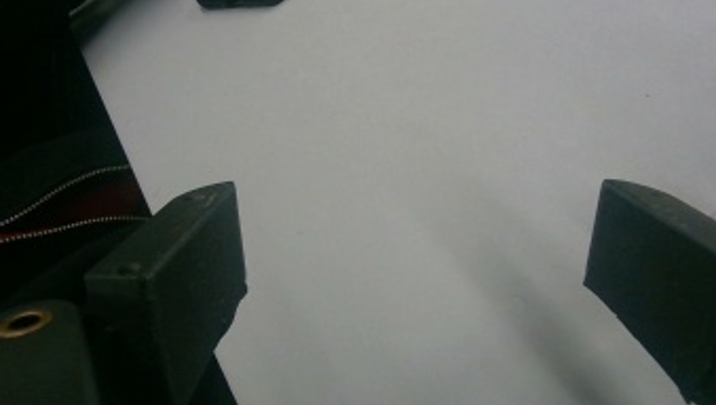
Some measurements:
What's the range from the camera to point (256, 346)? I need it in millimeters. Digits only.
178
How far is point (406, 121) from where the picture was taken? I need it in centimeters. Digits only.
19.9
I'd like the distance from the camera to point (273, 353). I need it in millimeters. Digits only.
174
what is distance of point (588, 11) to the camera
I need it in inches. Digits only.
7.3
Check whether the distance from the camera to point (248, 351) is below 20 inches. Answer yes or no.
yes
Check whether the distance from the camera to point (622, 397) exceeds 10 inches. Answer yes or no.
no
